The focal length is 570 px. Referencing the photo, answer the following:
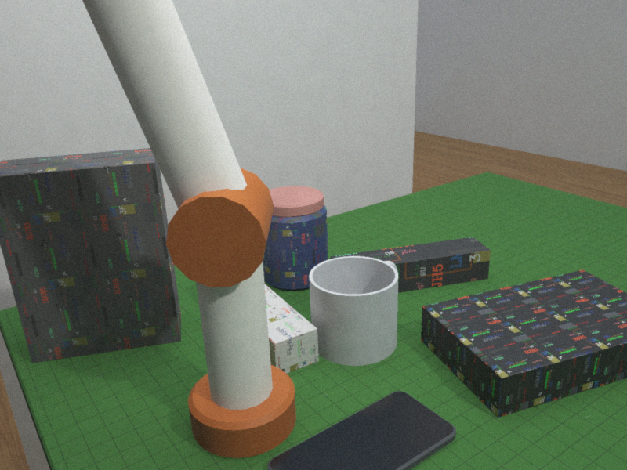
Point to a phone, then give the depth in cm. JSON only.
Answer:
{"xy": [373, 439], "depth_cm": 44.9}

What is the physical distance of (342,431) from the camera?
18.06 inches

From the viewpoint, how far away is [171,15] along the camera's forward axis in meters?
0.35

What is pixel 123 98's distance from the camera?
90.8 centimetres

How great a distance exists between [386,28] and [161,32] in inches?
35.72

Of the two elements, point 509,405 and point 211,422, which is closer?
point 211,422

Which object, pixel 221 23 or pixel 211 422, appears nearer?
pixel 211 422

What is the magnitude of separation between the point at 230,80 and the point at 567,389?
74.8 cm

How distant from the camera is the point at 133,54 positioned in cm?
34.6

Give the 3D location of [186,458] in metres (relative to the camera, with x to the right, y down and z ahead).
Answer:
(-0.100, 0.176, 0.448)

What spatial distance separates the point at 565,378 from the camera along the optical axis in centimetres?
49.0

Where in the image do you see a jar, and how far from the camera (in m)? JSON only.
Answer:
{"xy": [295, 237], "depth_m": 0.667}

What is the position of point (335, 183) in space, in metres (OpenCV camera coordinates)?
(0.048, -0.109, 1.211)

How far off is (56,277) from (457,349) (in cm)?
38.6

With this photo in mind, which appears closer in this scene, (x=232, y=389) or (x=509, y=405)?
(x=232, y=389)

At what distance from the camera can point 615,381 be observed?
515mm

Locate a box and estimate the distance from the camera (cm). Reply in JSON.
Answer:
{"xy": [88, 253], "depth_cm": 54.8}

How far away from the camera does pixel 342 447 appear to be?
17.40 inches

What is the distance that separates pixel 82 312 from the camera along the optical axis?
1.866ft

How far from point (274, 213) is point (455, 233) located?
1.054ft
